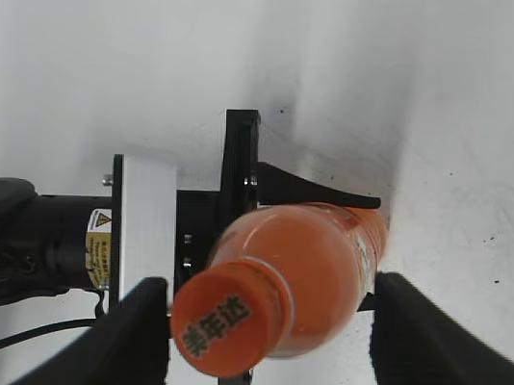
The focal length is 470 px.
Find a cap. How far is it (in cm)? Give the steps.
Pixel: (231, 310)
Endpoints: (177, 347), (283, 288)
Span in the image = √((283 − 177)² + (347 − 288)²) = 121 px
Actual span ≈ 3.2 cm
Depth = focal length × actual span / span in the image = 470 × 3.2 / 121 = 12.4 cm
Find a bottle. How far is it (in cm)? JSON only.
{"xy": [289, 274], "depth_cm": 14.5}
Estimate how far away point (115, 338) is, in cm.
8.8
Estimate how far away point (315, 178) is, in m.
0.355
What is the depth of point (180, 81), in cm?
38.1
